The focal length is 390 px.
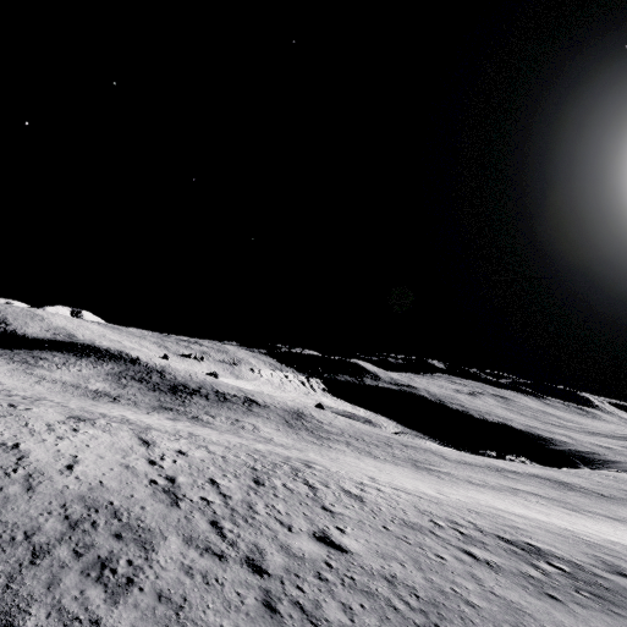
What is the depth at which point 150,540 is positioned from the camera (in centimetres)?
1045

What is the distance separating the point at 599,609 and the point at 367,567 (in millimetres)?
7340

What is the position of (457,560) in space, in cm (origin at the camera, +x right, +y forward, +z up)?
(499, 1291, -865)

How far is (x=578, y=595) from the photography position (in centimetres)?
1194

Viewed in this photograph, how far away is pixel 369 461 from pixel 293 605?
32954 mm

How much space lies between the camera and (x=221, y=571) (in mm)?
9714

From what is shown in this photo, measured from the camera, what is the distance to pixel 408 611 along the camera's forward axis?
946 cm

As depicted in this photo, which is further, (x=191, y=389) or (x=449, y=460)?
(x=191, y=389)

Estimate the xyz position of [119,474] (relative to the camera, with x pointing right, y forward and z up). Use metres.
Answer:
(-7.26, 14.48, -6.19)

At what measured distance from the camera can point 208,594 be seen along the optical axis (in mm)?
8752

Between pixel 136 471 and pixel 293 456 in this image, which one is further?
pixel 293 456

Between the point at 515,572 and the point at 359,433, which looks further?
the point at 359,433

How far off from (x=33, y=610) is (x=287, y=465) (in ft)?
51.1

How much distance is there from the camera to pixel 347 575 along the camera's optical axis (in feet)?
34.8

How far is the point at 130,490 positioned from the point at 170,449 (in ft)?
20.7

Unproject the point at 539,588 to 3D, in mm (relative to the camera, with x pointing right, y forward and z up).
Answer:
(7292, 11930, -8976)

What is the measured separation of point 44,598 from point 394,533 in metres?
11.0

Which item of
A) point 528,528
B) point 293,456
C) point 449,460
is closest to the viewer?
point 528,528

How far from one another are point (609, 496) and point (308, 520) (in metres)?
49.4

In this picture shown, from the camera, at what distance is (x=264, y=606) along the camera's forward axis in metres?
8.70

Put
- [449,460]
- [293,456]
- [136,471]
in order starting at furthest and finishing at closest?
[449,460] → [293,456] → [136,471]

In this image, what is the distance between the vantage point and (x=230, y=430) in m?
43.0

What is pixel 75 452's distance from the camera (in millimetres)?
15838
